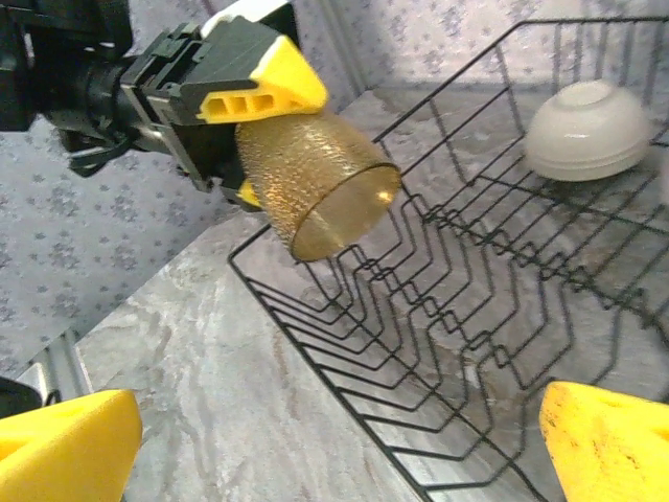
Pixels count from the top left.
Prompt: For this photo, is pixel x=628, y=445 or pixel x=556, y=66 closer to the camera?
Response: Pixel x=628, y=445

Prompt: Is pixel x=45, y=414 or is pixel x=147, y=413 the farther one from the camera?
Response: Pixel x=147, y=413

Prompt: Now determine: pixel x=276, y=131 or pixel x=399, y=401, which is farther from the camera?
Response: Pixel x=399, y=401

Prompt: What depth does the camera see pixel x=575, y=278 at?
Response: About 0.363 m

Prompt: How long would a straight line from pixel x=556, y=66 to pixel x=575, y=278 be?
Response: About 0.362 m

